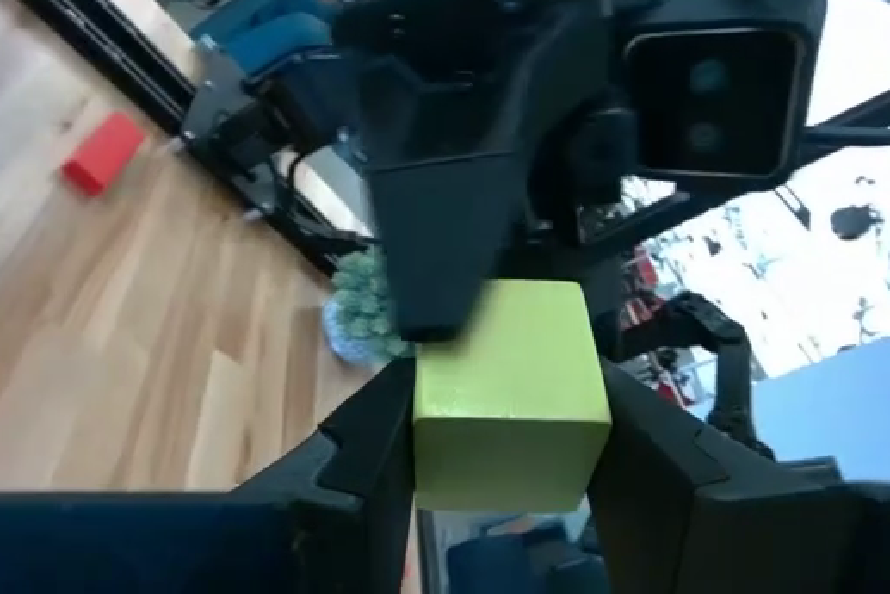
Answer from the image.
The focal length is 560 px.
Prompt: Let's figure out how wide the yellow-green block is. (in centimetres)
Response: About 3.0cm, judging by the image.

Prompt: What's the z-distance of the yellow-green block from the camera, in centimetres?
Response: 8.5cm.

